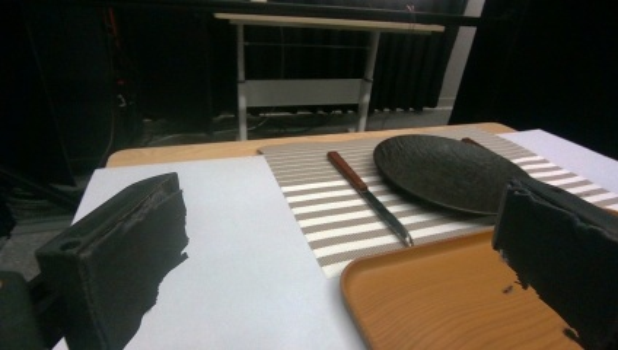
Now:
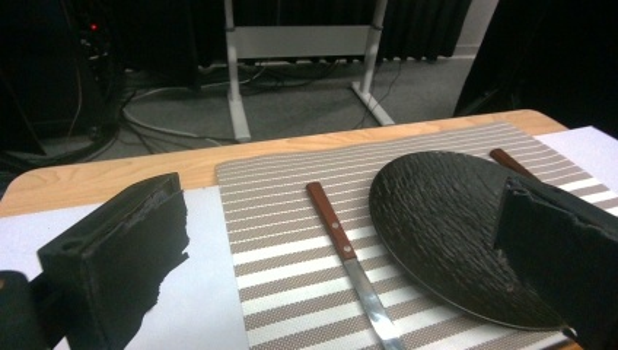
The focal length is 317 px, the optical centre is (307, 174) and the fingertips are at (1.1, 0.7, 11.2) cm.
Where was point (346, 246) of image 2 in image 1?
[359, 181]
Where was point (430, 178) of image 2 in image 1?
[416, 150]
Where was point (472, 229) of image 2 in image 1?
[448, 176]
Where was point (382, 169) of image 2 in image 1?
[381, 143]
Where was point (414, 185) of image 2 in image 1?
[405, 153]
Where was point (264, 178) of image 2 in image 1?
[294, 152]
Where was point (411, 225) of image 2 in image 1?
[406, 172]
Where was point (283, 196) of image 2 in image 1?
[310, 160]
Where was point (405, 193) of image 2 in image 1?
[399, 157]
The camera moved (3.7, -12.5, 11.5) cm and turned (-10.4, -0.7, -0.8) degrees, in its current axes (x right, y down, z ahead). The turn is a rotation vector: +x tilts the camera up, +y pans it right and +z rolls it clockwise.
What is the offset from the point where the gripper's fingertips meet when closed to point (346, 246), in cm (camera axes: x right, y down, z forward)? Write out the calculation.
Same point in image 1: (359, 181)
Lens distortion: small
With the camera's turn undone = (359, 181) rotated by (10.4, 0.7, 0.8) degrees = (364, 124)
Disparity in y = 124 − 246 = -122 px
Pixels from centre = 124 − 174 = -50 px
Depth = (focal length × move down − pixels from centre × move ahead) ÷ disparity = (317 × (-12.5) − (-50) × 11.5) ÷ (-122) = (-3962.5 − (-575)) ÷ (-122) = -3387.5 ÷ (-122) = 27.8 cm
Right of the camera = (x − centre x) × depth ÷ focal length = (346 − 307) × 27.8 ÷ 317 = 3.4 cm
Down from the camera = (y − centre y) × depth ÷ focal length = (246 − 174) × 27.8 ÷ 317 = 6.3 cm
From the fingertips = (right, down, depth) − fingertips = (3.4, 6.3, 27.8) − (1.1, 0.7, 11.2) = (2.3, 5.6, 16.6) cm
Between the fingers? no
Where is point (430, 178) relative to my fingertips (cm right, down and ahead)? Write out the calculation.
Same point in image 1: (416, 150)
Lens distortion: small
With the camera's turn undone = (416, 150) rotated by (10.4, 0.7, 0.8) degrees = (425, 92)
Disparity in y = 92 − 178 = -86 px
Pixels from centre = 92 − 174 = -82 px
Depth = (focal length × move down − pixels from centre × move ahead) ÷ disparity = (317 × (-12.5) − (-82) × 11.5) ÷ (-86) = (-3962.5 − (-943)) ÷ (-86) = -3019.5 ÷ (-86) = 35.1 cm
Right of the camera = (x − centre x) × depth ÷ focal length = (430 − 307) × 35.1 ÷ 317 = 13.6 cm
Down from the camera = (y − centre y) × depth ÷ focal length = (178 − 174) × 35.1 ÷ 317 = 0.4 cm
From the fingertips = (right, down, depth) − fingertips = (13.6, 0.4, 35.1) − (1.1, 0.7, 11.2) = (12.5, -0.3, 23.9) cm
Between the fingers? no
